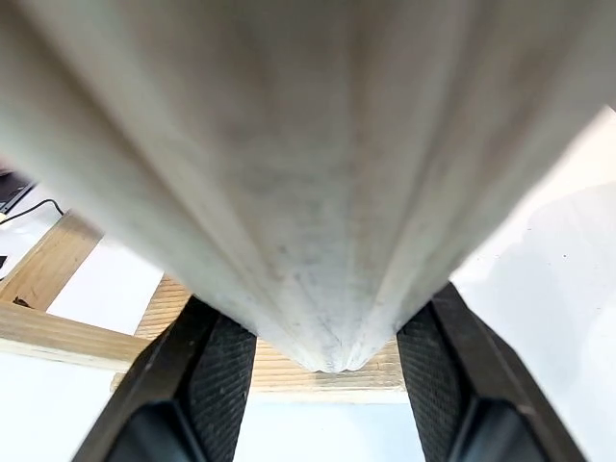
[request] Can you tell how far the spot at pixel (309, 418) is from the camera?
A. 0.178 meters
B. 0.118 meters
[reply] A.
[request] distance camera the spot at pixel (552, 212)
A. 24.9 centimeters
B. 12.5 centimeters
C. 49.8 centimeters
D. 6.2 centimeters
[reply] A.
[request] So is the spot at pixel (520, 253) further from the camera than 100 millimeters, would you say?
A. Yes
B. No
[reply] A.
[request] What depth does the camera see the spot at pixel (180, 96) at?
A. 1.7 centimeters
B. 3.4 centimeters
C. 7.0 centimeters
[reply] B.
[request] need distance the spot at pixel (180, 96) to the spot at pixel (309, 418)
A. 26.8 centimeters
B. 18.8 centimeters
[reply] B.
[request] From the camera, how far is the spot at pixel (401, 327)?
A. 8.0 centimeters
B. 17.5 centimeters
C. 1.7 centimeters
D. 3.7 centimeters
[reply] A.
